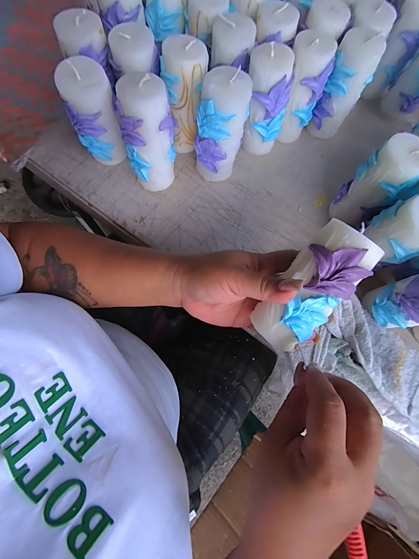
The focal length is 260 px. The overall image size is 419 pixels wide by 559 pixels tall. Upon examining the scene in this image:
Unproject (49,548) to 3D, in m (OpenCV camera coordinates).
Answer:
(-0.083, 0.140, 0.135)

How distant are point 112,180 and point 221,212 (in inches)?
5.89

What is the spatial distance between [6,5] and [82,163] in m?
0.290

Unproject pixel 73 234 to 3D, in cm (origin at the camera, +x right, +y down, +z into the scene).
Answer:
(-14.5, -4.8, 27.6)

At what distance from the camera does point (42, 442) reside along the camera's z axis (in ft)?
0.540

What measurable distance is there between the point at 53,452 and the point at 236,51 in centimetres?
39.4

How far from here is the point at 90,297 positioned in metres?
0.265

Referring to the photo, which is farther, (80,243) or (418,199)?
(80,243)

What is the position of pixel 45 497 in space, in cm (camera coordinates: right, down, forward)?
(-9.5, 12.5, 14.9)

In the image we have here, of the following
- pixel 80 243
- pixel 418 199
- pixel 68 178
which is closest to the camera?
pixel 418 199

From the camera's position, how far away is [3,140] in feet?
1.137

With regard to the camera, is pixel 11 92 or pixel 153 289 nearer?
pixel 153 289

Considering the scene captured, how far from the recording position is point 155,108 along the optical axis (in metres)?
0.240

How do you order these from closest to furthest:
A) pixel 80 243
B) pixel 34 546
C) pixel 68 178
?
pixel 34 546, pixel 80 243, pixel 68 178

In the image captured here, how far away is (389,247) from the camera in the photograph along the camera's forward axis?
25.0 cm

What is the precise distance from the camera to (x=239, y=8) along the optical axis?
296 mm

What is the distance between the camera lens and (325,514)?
144 mm

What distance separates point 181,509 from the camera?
19.6 cm

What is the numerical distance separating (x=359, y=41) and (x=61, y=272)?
0.402 meters

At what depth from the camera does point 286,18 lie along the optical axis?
0.935ft

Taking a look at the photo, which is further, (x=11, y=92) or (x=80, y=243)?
(x=11, y=92)

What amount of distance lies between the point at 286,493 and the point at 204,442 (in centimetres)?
24.4

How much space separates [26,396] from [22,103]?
15.67 inches
